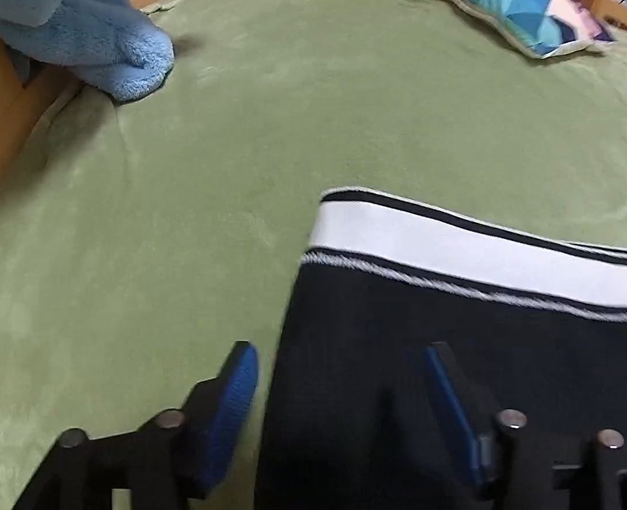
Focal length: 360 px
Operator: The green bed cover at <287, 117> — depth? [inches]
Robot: 11.7 in
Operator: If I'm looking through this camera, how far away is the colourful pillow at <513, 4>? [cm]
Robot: 37.6 cm
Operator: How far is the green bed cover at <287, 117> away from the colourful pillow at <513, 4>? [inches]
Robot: 16.5 in
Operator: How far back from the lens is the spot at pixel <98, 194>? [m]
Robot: 0.250 m
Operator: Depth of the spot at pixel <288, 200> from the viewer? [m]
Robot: 0.242 m
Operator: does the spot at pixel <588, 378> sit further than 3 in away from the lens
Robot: yep
